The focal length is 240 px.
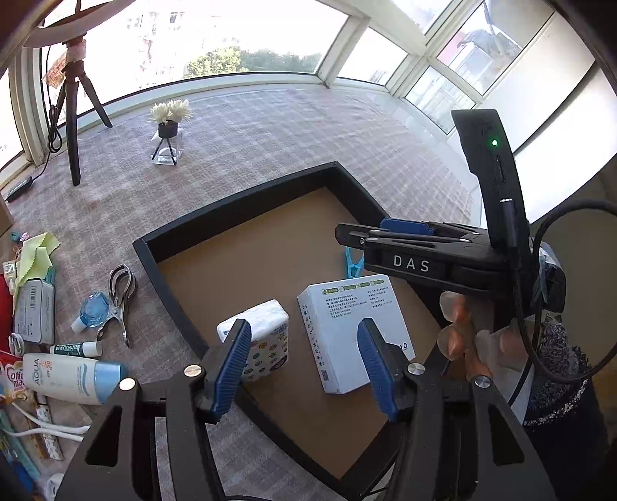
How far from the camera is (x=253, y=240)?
0.293 metres

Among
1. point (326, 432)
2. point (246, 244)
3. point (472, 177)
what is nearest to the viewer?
point (326, 432)

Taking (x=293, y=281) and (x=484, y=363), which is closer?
(x=484, y=363)

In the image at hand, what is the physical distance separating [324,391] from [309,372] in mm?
29

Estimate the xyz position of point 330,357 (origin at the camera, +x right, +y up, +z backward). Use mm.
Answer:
(26, -96, -222)

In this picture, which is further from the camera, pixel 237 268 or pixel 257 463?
pixel 237 268

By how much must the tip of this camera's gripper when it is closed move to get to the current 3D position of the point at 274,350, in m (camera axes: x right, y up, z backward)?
(-0.024, -0.037, -0.051)

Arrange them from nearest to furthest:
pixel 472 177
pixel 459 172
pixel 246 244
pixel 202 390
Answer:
pixel 202 390, pixel 246 244, pixel 459 172, pixel 472 177

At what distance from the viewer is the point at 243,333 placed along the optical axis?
0.355 feet

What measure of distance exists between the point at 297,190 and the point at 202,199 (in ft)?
0.454

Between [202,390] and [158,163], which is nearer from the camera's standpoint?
[202,390]

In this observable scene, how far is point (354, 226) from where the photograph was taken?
7.23 inches

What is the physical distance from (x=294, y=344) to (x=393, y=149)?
630mm

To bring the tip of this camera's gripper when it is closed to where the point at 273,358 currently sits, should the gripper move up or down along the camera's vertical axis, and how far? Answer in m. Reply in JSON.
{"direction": "down", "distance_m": 0.049}

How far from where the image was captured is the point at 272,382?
0.735ft

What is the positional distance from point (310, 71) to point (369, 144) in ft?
1.338

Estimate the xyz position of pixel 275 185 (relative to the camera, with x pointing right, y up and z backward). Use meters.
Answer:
(-0.037, 0.098, -0.289)

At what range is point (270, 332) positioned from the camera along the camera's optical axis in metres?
0.161

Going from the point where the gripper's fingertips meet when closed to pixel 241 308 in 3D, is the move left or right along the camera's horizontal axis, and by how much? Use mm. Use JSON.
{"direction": "left", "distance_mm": 68}

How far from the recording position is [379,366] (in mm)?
82

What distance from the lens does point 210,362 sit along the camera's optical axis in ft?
0.268

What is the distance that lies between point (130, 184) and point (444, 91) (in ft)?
5.105

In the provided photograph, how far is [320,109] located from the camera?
563 mm

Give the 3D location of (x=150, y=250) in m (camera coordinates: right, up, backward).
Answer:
(-0.156, 0.012, -0.204)

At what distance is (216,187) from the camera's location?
0.310m

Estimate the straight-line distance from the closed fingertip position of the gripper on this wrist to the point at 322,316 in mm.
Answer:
112
